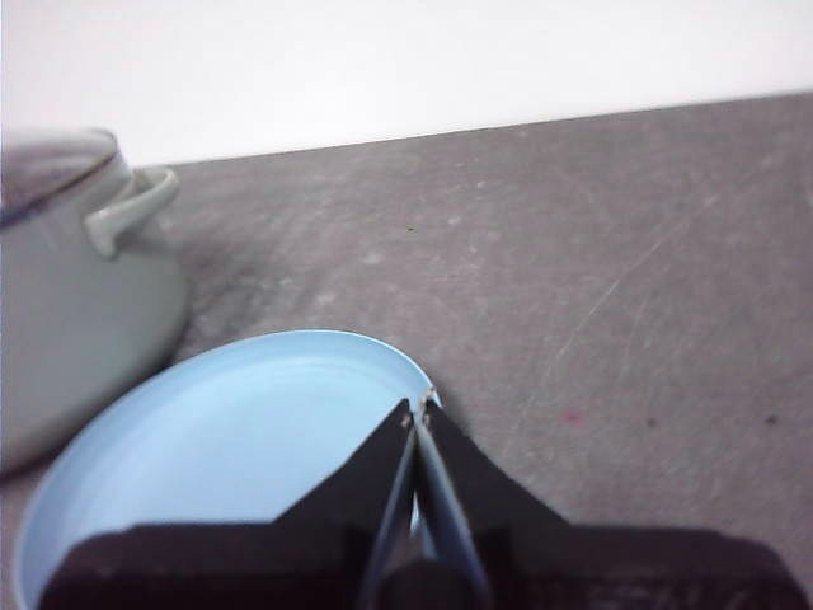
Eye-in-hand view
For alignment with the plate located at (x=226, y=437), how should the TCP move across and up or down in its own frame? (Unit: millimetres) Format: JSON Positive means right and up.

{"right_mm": -105, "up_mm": -113}

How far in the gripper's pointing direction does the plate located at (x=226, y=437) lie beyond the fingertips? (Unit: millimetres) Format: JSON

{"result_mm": 156}

